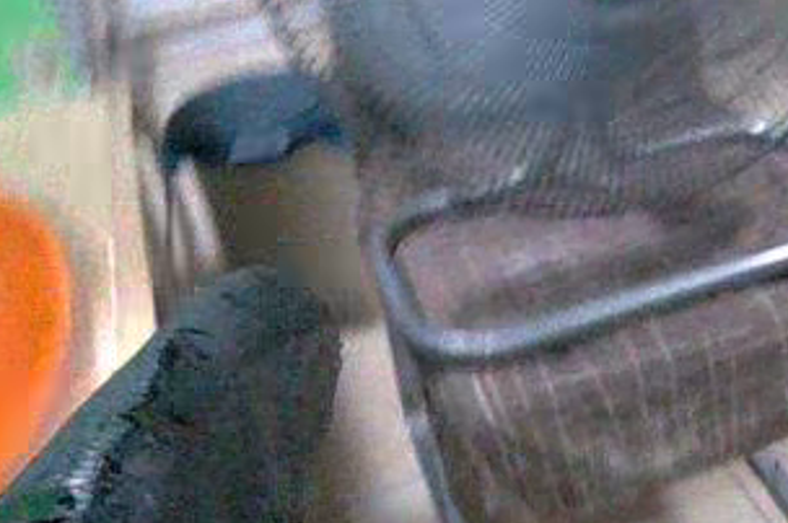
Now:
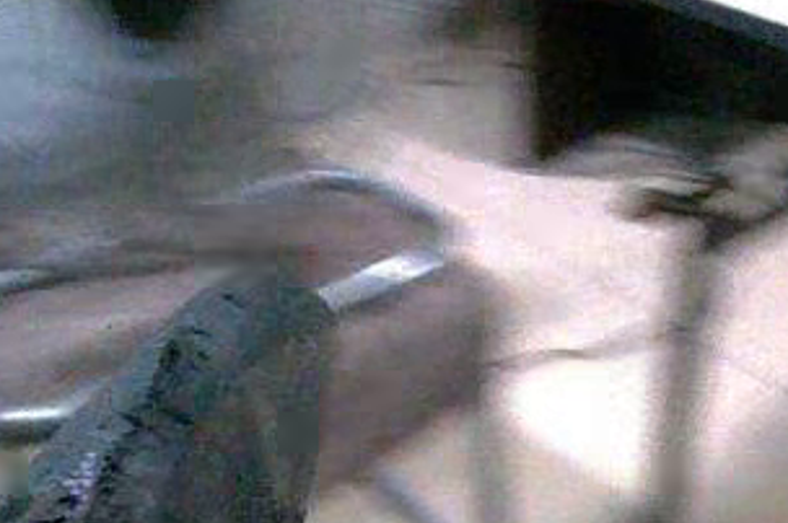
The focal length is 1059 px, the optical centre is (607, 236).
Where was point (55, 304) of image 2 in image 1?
[478, 233]
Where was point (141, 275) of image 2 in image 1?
[557, 214]
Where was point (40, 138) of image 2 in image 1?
[490, 72]
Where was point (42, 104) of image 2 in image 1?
[498, 39]
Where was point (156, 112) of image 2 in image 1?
[602, 54]
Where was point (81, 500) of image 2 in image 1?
on the gripper
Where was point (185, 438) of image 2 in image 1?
on the gripper
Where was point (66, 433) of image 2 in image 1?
on the gripper
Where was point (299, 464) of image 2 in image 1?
on the gripper
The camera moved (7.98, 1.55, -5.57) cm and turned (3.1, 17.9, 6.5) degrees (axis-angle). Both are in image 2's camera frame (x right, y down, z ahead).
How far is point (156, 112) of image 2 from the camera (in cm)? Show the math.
In image 1: (602, 54)
Lens distortion: small
Corrected for the turn = (602, 54) rotated by (-3.1, -17.9, -6.5) degrees = (243, 126)
Shift in x = 243 − 156 = 87 px
Pixels from centre = 243 − 607 = -364 px
Depth = (focal length × move right − pixels from centre × move ahead) / shift = (1059 × 7.98 − (-364) × (-5.57)) / 87 = (8450.82 − 2027.48) / 87 = 6423.34 / 87 = 73.8 cm
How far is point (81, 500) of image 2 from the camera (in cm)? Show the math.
In image 1: it moves with the camera, so can't triangulate
Estimated depth ≈ 6.5 cm
